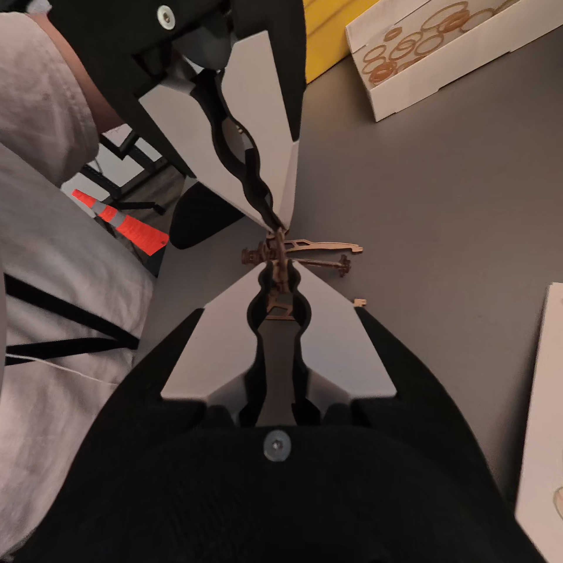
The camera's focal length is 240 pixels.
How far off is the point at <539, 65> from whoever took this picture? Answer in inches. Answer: 7.2 inches
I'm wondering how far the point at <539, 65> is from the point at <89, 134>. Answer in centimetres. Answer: 45.1 centimetres
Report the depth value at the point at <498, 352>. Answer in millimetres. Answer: 126 millimetres
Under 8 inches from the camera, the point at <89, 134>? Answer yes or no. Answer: no
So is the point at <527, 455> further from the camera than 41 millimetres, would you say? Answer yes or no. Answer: yes
